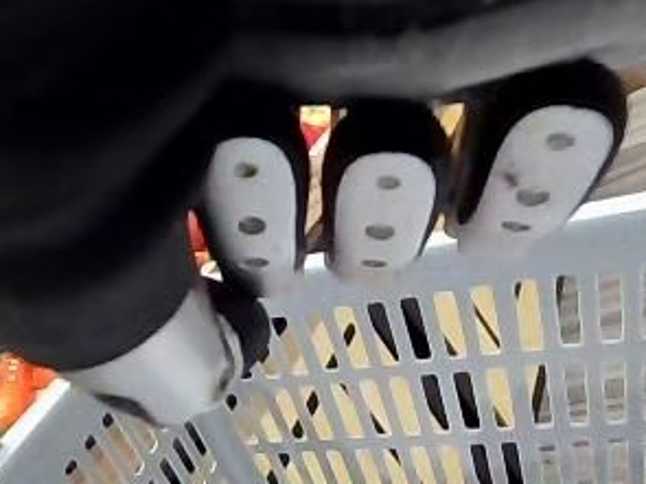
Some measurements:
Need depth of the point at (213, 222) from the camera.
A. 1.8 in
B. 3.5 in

B

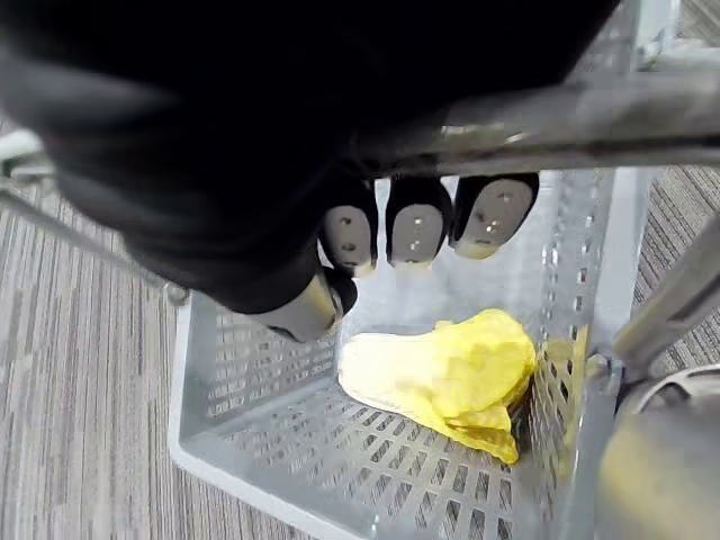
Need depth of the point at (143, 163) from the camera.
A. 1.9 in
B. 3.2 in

A

